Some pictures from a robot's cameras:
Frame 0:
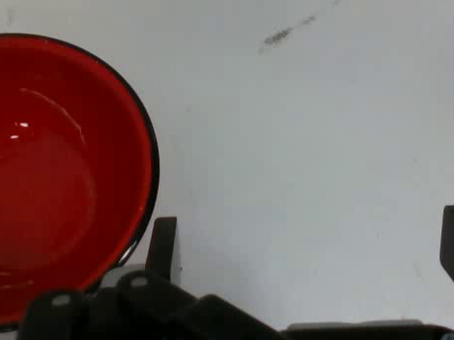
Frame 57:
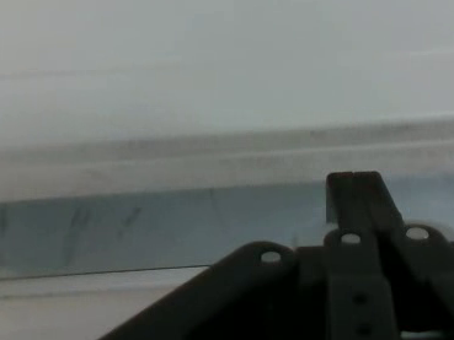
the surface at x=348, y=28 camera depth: 216 millimeters.
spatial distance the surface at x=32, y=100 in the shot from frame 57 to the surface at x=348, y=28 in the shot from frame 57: 94 millimeters.
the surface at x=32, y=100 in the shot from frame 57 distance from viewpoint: 216 millimeters.
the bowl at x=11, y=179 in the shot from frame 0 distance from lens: 336 millimeters.
